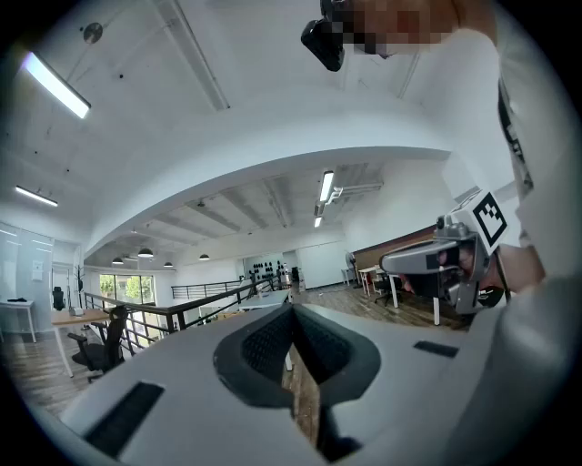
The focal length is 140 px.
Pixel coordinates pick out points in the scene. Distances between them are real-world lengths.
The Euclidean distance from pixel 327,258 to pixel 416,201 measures 4.53 metres.
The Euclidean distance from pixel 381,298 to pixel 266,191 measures 4.17 metres.
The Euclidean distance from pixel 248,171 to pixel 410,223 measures 3.19 metres.
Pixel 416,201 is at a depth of 2.07 metres.
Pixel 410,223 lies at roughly 2.36 metres from the camera.
